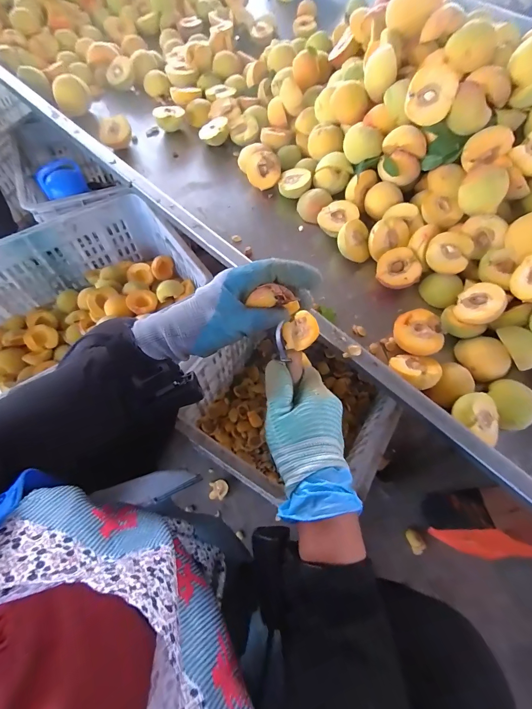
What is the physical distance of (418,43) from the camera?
0.458 meters

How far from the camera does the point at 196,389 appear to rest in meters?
0.362

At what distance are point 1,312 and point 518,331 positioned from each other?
1.005 meters

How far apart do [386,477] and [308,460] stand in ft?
1.543

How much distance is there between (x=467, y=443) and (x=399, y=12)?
58.3 cm

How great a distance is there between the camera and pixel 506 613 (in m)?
0.619

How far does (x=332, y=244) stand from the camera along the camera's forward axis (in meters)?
0.504

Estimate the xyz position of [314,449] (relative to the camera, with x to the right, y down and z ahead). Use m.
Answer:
(0.040, 0.080, 0.271)

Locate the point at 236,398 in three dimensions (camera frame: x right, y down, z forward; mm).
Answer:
(-69, 101, 737)

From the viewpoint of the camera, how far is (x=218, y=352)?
2.028 ft

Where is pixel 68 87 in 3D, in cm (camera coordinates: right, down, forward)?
(-38.9, -52.6, 63.3)

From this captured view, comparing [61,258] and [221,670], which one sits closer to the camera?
[221,670]

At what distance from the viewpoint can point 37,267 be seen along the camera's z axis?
747 mm

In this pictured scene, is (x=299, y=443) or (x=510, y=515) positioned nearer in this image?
(x=299, y=443)

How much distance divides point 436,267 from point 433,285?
24 millimetres

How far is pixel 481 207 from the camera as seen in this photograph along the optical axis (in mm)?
420

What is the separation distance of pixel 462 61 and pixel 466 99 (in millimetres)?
54

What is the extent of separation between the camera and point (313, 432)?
27.7 centimetres

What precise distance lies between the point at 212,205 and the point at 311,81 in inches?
12.48

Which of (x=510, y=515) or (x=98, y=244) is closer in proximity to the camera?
(x=510, y=515)

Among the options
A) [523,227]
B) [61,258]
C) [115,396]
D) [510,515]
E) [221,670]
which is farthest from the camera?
[61,258]

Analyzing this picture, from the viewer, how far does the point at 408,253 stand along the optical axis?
44.0 cm

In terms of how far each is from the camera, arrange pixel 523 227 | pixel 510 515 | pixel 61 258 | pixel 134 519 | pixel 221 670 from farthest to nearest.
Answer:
pixel 61 258 > pixel 510 515 > pixel 523 227 > pixel 134 519 > pixel 221 670
